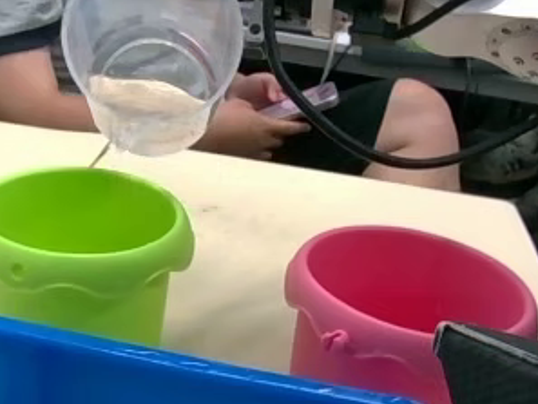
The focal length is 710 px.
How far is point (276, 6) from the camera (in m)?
0.379
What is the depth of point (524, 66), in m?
0.358
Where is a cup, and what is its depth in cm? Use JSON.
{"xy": [154, 26], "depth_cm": 38.4}
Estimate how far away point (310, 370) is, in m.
0.327
